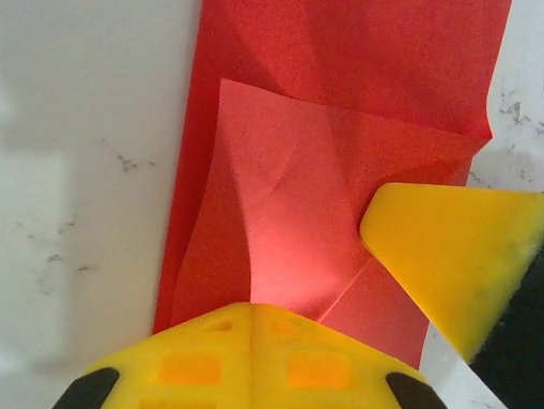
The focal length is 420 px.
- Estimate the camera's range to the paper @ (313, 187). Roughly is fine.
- ~9cm
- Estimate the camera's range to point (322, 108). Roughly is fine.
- ~9cm
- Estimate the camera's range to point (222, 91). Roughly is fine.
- ~7cm
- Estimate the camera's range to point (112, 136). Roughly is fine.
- ~7cm
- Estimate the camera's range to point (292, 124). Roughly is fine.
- ~9cm
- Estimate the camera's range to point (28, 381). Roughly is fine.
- ~7cm
